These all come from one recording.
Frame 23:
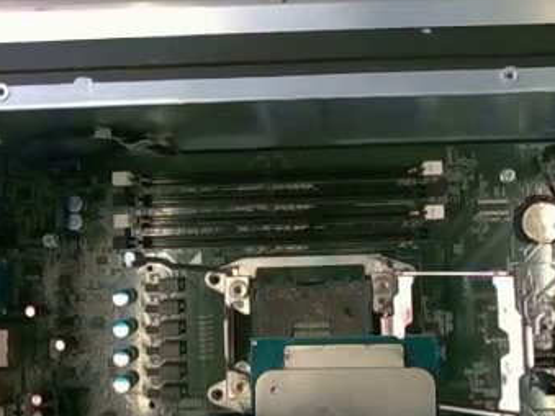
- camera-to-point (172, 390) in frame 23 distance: 31.5 cm
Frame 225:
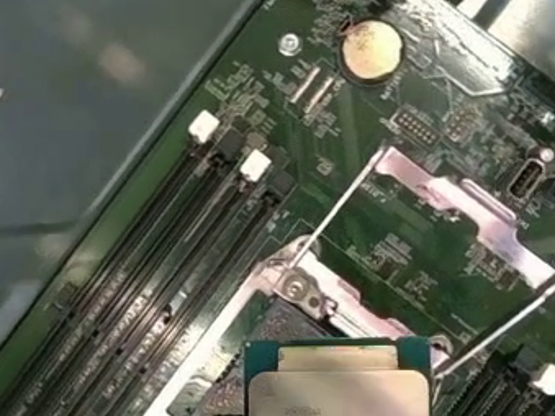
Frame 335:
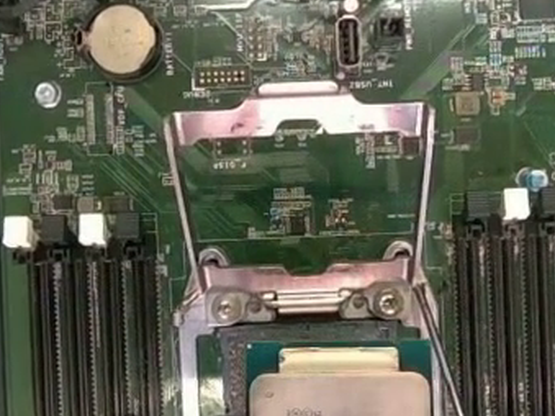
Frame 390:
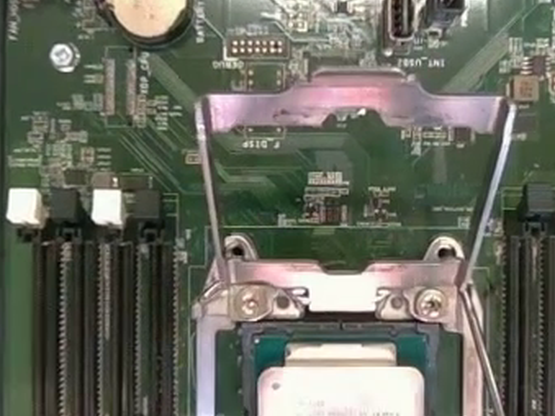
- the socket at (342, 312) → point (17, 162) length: 9.6 cm
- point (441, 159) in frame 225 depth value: 21.8 cm
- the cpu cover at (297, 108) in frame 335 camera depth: 19.0 cm
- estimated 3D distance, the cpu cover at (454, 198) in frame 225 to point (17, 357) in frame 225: 15.9 cm
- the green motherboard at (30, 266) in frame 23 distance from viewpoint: 32.9 cm
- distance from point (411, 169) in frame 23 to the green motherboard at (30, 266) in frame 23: 19.5 cm
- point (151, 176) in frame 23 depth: 32.5 cm
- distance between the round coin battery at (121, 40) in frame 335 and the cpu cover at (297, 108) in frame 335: 5.4 cm
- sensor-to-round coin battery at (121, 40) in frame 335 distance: 18.7 cm
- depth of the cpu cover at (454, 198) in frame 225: 21.8 cm
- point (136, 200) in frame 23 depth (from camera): 31.6 cm
